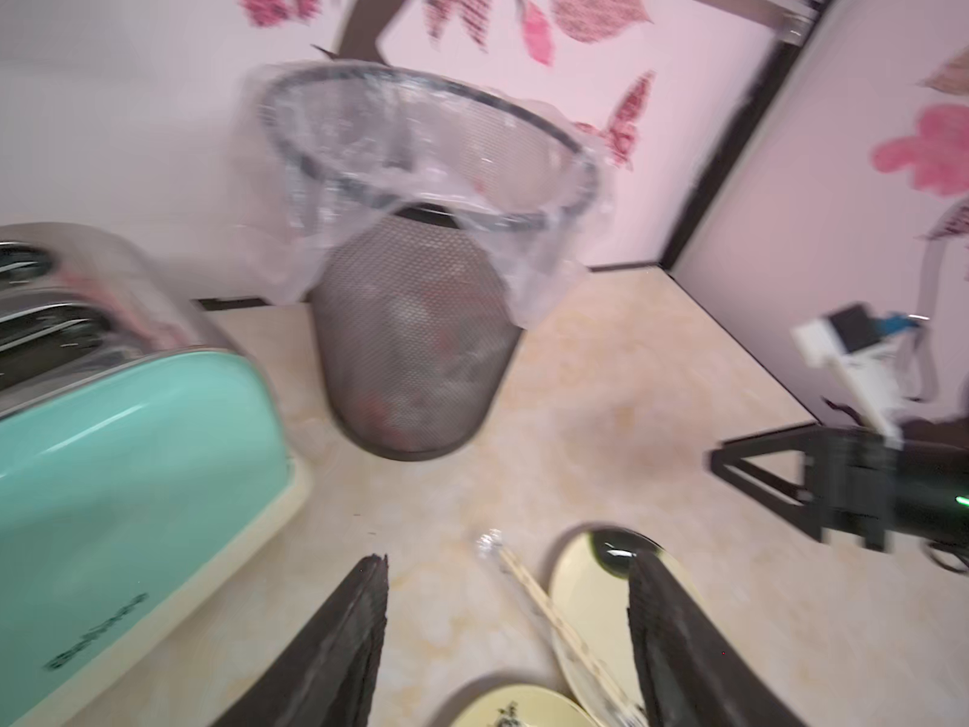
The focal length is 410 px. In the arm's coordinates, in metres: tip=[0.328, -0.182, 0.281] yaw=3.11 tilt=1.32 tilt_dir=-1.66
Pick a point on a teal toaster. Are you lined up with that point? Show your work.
Teal toaster: at (108, 471)
Where the gripper would land if it went straight down: below the picture
Gap right in the picture ~ -0.165 m
Gap up in the picture ~ 0.069 m
Picture right, in the arm's axes = (cos(yaw), sin(yaw)) = (cos(3.11), sin(3.11)) = (-1.000, 0.032)
Picture up, in the arm's axes = (-sin(yaw), cos(yaw)) = (-0.032, -1.000)
Move = gap right * picture right + gap up * picture up = -0.165 * (-1.000, 0.032) + 0.069 * (-0.032, -1.000) = (0.163, -0.074) m
Target = tip + move = (0.328, -0.182) + (0.163, -0.074) = (0.491, -0.256) m
Distance to move = sqrt(0.163**2 + (-0.074)**2) = 0.179 m
Lined up (within 0.02 m)? 0.179 >= 0.02, so no
